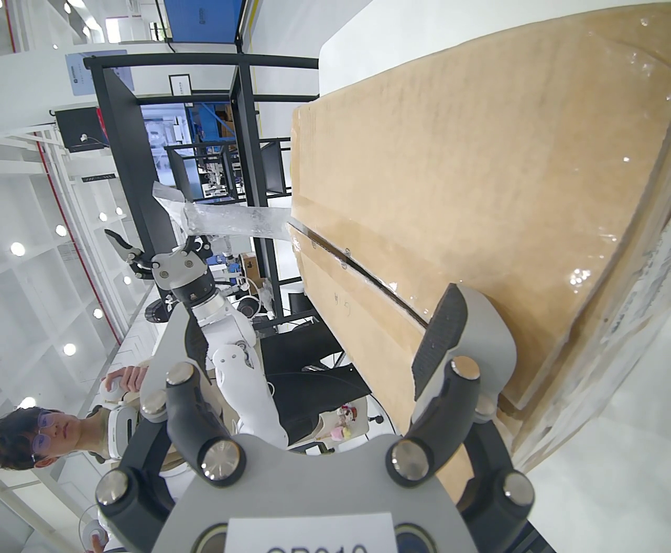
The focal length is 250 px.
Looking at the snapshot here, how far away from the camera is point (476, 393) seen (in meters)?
0.070

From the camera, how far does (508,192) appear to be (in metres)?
0.080

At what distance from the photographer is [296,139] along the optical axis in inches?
10.43

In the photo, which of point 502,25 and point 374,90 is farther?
point 502,25

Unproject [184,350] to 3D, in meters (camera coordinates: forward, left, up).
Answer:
(0.088, 0.050, -0.026)

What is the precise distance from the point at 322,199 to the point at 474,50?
156mm

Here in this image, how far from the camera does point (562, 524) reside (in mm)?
239

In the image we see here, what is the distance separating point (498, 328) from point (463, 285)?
0.021m

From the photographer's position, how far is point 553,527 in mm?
249

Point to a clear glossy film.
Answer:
(582, 271)

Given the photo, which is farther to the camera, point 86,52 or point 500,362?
point 86,52

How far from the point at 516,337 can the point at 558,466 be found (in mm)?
291

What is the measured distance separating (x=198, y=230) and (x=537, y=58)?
0.394 m

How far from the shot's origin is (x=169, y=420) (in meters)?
0.068

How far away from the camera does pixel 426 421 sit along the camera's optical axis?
65mm

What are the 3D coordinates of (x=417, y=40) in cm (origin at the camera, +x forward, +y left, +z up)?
(29.6, -11.0, 29.2)

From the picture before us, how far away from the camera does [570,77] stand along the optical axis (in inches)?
2.39

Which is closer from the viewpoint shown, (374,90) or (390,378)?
(374,90)
